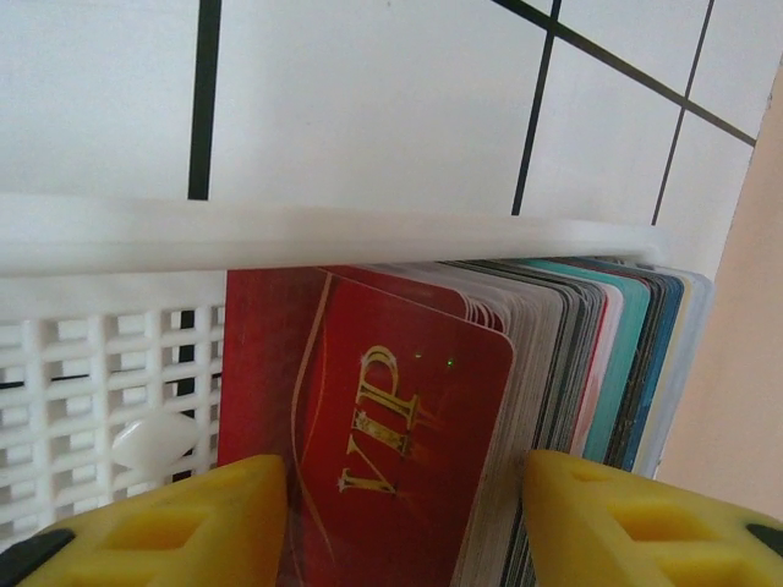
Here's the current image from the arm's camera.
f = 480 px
**Calculate the end-effector-frame translation, excluding approach, that aligns the gripper with the red VIP card at pixel <393, 391>. Tell me briefly.**
2 mm left and 21 mm up, roughly.

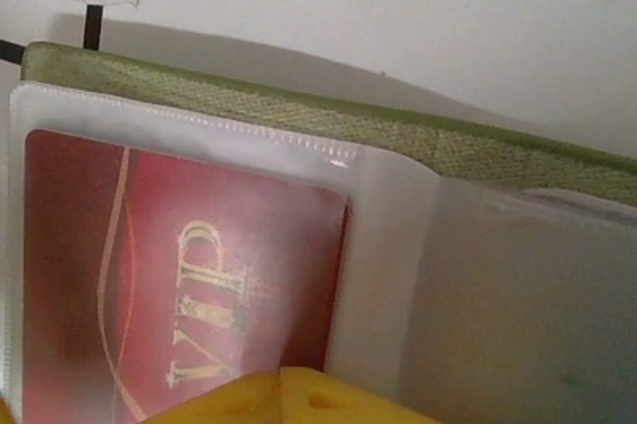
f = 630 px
**Calculate the end-effector-frame translation, excluding approach, that aligns the gripper with the red credit card at pixel <179, 276>. Tell me briefly.**
15 mm left and 15 mm up, roughly.

